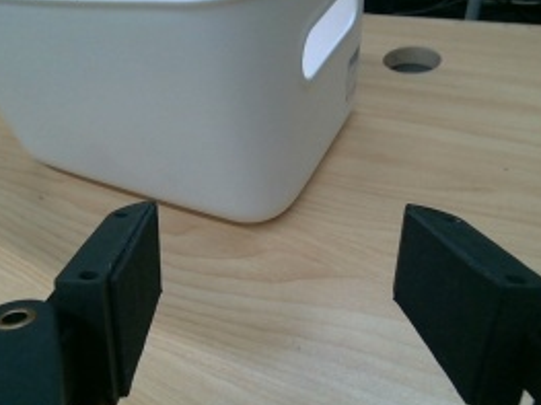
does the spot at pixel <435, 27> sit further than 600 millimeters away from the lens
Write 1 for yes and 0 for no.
0
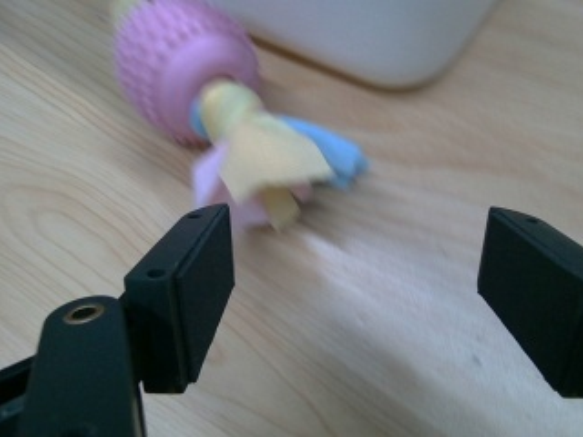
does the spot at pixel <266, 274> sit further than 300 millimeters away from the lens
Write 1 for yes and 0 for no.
0
